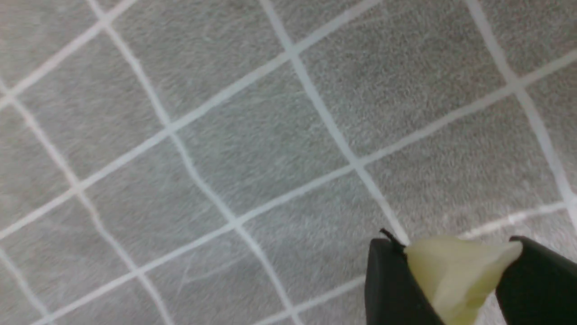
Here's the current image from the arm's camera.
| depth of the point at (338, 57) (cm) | 12 |
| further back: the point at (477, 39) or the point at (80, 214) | point at (80, 214) |
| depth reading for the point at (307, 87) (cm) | 12 |
